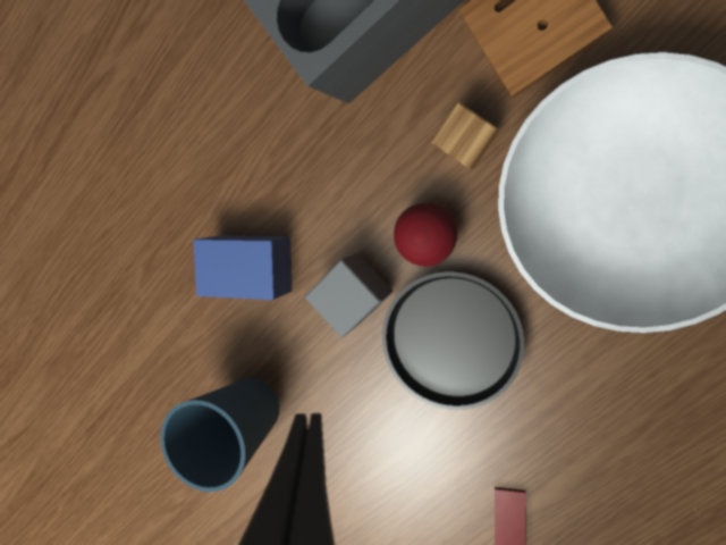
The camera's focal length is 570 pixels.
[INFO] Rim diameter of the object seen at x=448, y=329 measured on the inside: 9.2 cm
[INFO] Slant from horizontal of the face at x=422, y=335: 0°
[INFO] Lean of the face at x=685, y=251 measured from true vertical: 59°
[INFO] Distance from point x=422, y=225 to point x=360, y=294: 6.3 cm
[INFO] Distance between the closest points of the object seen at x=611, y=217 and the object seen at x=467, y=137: 1.7 cm
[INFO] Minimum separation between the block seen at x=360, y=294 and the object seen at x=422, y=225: 2.8 cm
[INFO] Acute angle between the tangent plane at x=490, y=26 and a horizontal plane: 0°
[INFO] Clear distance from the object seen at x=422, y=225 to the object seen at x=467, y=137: 3.0 cm
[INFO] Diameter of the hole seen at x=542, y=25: 0.6 cm
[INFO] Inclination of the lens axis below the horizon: 71°
